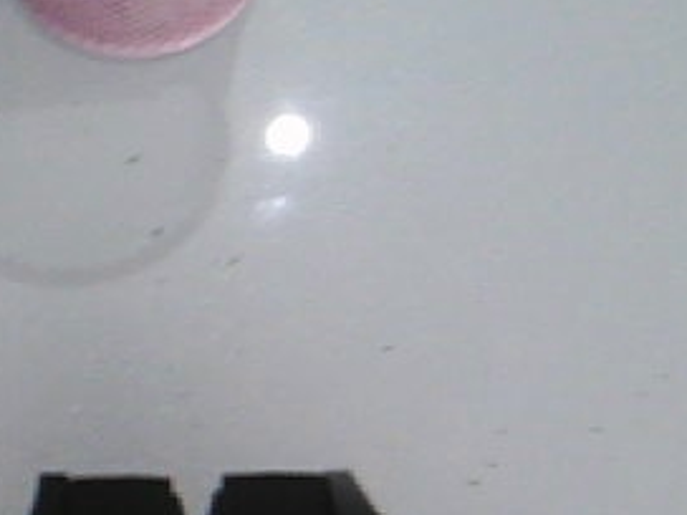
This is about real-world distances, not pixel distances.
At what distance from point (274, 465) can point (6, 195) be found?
0.11 meters

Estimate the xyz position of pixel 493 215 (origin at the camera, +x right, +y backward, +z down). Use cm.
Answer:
(4.3, -36.7, -1.2)

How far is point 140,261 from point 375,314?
6.7cm

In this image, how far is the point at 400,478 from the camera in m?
0.33

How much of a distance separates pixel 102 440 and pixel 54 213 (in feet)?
0.23

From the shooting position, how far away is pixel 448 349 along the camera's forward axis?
1.132ft

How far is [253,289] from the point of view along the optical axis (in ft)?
1.13

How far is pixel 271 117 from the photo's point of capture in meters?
0.37

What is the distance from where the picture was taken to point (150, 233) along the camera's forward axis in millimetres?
348

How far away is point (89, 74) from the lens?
0.37 meters

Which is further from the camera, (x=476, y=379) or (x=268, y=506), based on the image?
(x=476, y=379)

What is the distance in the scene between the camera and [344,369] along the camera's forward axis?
0.34 meters

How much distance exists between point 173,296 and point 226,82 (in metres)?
0.07

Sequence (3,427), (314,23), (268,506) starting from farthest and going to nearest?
(314,23) > (3,427) > (268,506)

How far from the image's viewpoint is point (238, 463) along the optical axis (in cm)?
32.2

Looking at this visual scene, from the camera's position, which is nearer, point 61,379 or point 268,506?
point 268,506

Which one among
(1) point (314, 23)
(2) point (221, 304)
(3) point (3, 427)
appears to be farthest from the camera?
(1) point (314, 23)

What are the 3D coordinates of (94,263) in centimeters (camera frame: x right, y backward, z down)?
(-6.9, -34.1, 0.2)

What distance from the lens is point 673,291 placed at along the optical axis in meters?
0.36

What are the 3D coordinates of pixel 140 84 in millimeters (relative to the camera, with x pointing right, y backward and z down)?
(-61, -370, -52)

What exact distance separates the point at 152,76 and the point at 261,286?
7.7 cm

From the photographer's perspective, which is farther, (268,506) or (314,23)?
(314,23)

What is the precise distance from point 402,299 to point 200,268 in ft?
0.19
